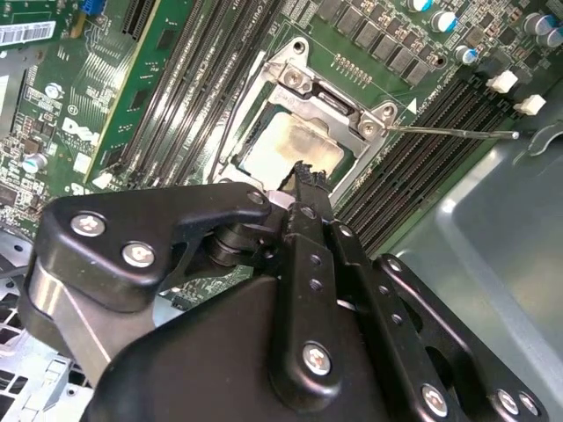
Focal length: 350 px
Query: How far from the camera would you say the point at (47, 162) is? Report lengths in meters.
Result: Roughly 0.195 meters from the viewpoint.
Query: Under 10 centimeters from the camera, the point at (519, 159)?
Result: No.
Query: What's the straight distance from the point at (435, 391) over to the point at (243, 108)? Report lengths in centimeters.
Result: Close to 14.9 centimeters.
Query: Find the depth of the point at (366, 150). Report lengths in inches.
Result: The point at (366, 150) sits about 7.4 inches away.
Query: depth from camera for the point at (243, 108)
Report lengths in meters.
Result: Close to 0.178 meters.
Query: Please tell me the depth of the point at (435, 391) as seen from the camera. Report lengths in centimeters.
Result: About 6.7 centimeters.
